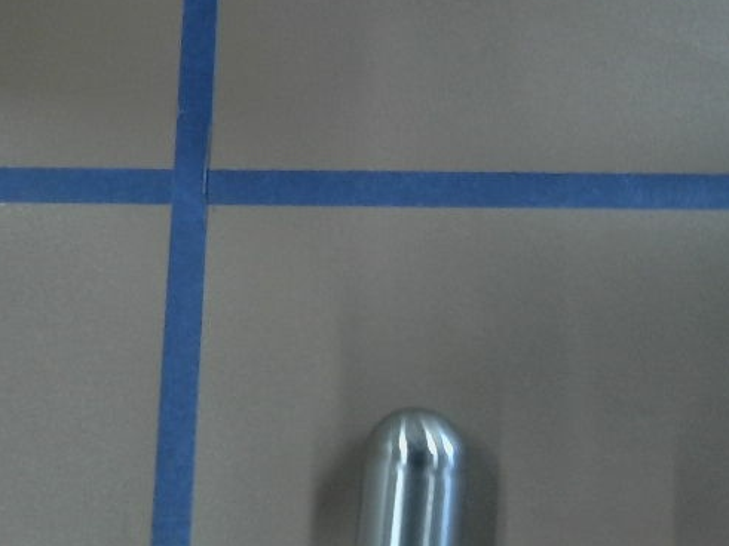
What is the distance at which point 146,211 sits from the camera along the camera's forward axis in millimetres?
187

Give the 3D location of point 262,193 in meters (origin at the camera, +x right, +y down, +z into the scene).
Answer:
(-0.028, -0.022, 0.187)

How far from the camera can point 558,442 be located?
17.8 cm

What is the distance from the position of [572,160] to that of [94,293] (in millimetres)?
133

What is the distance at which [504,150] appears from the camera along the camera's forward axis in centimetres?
18.6

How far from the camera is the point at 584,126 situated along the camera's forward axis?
0.612ft

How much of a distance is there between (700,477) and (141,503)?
141 millimetres

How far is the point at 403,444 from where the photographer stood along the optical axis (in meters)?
0.161

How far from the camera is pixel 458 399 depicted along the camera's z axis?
17.9 cm

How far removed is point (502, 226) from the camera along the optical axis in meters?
0.184

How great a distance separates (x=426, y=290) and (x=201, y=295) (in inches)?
2.35

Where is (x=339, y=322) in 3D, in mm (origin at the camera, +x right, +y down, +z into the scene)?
(-7, 13, 182)

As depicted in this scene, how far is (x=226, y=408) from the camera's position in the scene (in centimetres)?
18.0

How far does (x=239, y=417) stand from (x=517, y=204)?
0.302ft

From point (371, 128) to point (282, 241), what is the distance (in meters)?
0.039

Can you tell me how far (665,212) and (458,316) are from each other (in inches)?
2.45

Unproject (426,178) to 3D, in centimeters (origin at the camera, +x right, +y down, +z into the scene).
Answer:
(1.7, -2.6, 18.6)

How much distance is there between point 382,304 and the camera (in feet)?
0.599
